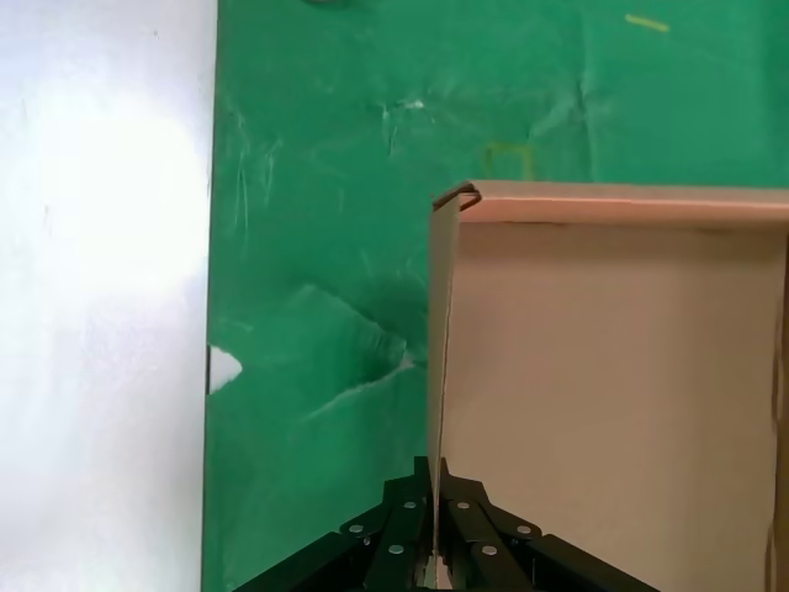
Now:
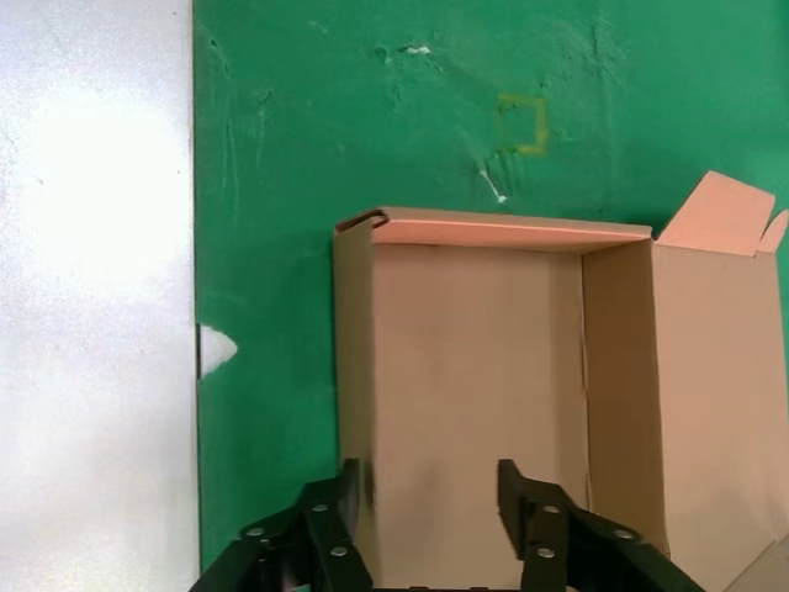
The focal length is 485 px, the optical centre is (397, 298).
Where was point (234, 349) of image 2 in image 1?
[240, 369]
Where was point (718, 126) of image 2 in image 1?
[700, 171]
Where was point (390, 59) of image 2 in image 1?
[387, 113]
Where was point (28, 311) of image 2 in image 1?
[64, 331]
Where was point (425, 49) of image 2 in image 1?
[419, 104]
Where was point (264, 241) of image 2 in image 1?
[269, 273]
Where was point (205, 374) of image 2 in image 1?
[213, 390]
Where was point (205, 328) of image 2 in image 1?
[214, 350]
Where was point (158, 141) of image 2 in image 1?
[181, 186]
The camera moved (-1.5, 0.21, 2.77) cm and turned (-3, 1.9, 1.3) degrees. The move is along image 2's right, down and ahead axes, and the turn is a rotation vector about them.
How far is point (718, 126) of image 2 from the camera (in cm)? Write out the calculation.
Same point in image 1: (700, 171)
Lens distortion: small
Without the rotation = (700, 171) rotated by (3, -1.9, -1.3) degrees = (679, 140)
Parallax in x = 679 - 718 = -39 px
Pixels from centre = 679 - 397 = 282 px
Depth = (focal length * move right - pixels from centre * move ahead) / parallax = (485 * (-1.5) - 282 * 2.77) / (-39) = (-727.5 - 781.14) / (-39) = -1508.64 / (-39) = 38.7 cm
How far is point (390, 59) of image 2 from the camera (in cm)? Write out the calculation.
Same point in image 1: (387, 113)
Lens distortion: small
Without the rotation = (387, 113) rotated by (3, -1.9, -1.3) degrees = (366, 83)
Parallax in x = 366 - 390 = -24 px
Pixels from centre = 366 - 397 = -31 px
Depth = (focal length * move right - pixels from centre * move ahead) / parallax = (485 * (-1.5) - (-31) * 2.77) / (-24) = (-727.5 - (-85.87)) / (-24) = -641.63 / (-24) = 26.7 cm
